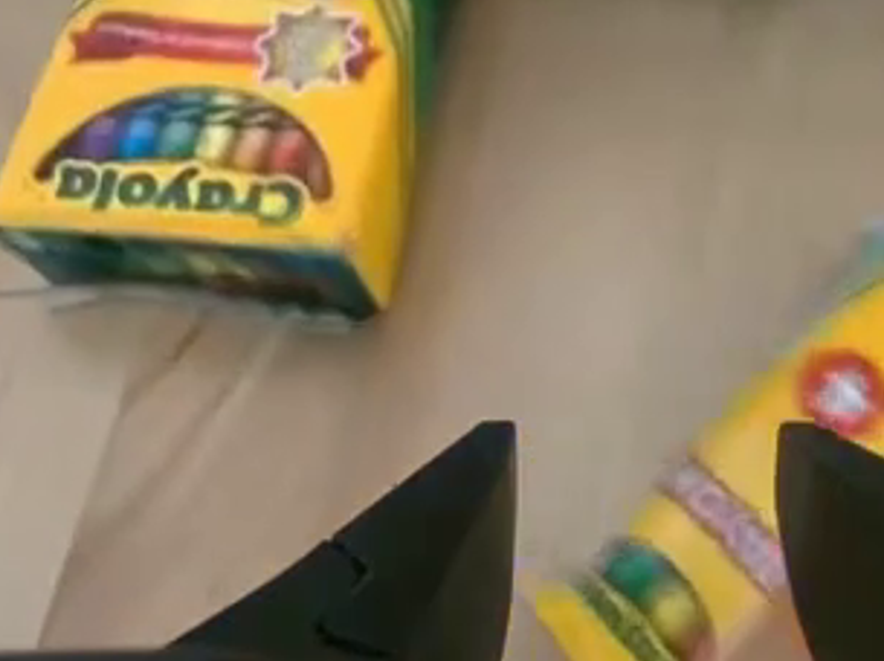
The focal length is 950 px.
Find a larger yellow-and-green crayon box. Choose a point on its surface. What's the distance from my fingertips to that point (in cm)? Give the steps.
Where the fingertips would meet: pixel (666, 455), depth ≈ 10.9 cm
Larger yellow-and-green crayon box: pixel (221, 82), depth ≈ 18.6 cm
Forward = object depth − fingertip depth = 18.6 − 10.9 = 7.7 cm
Right of the fingertips ≈ -8.0 cm
Down from the fingertips ≈ -6.0 cm
Distance = √(forward² + right² + down²) = √(7.7² + (-8.0)² + (-6.0)²) = 12.6 cm
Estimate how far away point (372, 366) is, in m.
0.184
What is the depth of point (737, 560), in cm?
14.3
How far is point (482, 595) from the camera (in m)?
0.080
